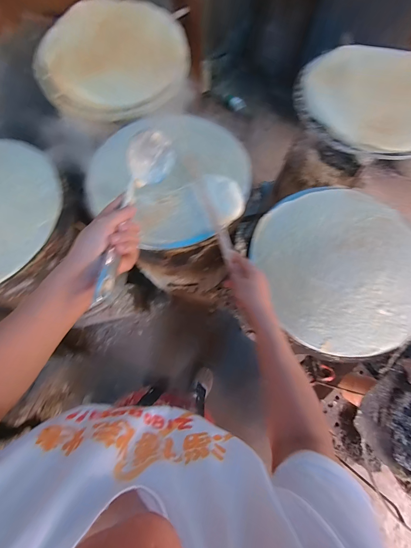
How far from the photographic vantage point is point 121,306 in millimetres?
1041

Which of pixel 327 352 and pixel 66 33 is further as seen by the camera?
pixel 66 33

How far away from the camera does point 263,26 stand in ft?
4.926

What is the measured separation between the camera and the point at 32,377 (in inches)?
12.82

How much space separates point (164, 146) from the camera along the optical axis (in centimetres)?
48.7

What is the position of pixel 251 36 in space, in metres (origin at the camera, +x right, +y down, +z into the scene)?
(0.277, -1.437, 1.550)

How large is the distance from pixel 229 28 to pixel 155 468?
2380mm

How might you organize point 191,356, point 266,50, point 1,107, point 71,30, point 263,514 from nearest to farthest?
1. point 263,514
2. point 71,30
3. point 1,107
4. point 191,356
5. point 266,50

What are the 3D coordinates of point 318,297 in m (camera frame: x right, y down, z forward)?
(0.233, 0.047, 0.548)

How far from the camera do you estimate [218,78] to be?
5.942ft

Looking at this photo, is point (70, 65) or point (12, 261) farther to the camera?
point (70, 65)

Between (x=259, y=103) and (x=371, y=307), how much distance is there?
1.773 metres

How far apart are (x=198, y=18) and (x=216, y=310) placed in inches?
55.56

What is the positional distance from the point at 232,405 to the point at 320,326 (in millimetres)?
864

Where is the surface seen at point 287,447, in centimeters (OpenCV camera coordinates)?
(10.8, 22.8, 35.9)

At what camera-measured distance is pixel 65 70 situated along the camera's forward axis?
67.8 cm

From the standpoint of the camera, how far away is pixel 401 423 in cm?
57.7

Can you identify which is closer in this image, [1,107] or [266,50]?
[1,107]

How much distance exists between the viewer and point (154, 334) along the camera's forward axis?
4.530 ft

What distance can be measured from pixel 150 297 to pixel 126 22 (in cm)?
104.5

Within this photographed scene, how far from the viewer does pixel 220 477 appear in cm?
25.5

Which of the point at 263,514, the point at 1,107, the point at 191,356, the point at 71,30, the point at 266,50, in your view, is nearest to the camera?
the point at 263,514

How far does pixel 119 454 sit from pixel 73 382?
3.885 ft
